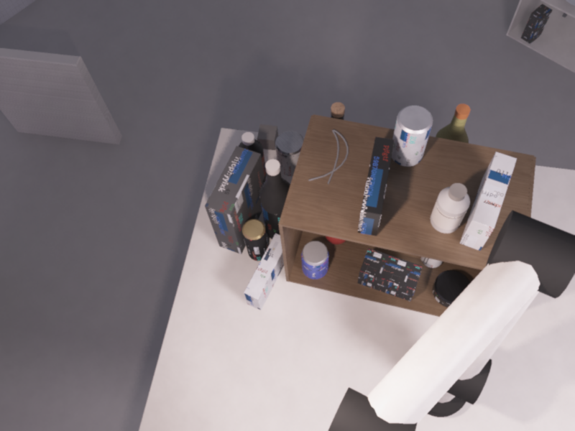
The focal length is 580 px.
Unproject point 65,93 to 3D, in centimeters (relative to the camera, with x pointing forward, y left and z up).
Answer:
(244.4, 93.7, 51.8)

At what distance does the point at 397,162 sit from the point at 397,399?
54.0cm

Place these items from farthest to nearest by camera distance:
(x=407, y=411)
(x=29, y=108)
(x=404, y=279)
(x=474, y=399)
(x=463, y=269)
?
1. (x=29, y=108)
2. (x=463, y=269)
3. (x=404, y=279)
4. (x=474, y=399)
5. (x=407, y=411)

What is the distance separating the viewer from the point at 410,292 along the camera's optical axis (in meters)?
1.312

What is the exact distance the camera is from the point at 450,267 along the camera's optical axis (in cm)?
139.7

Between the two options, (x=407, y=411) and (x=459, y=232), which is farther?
(x=459, y=232)

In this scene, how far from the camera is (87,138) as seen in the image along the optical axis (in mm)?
2750

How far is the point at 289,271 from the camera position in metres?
1.371

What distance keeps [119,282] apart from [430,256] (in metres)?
1.680

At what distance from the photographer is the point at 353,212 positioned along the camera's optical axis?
113.1cm

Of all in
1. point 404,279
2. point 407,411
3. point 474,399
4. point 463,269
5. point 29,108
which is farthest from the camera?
point 29,108

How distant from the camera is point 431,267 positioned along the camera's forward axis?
139.2cm

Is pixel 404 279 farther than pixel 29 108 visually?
No

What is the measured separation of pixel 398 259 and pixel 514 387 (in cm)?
37.4

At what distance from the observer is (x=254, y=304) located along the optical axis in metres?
1.360

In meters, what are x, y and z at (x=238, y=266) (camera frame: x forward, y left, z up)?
(1.431, 0.120, -0.125)

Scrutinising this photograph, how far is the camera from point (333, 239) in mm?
1399

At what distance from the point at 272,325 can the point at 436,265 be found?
0.416m

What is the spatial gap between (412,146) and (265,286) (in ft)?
1.544

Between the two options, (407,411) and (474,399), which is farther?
(474,399)

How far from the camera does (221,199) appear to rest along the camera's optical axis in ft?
4.160

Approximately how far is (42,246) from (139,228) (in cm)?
42.3

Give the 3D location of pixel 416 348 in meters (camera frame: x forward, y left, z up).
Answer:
(0.795, -0.177, -0.182)
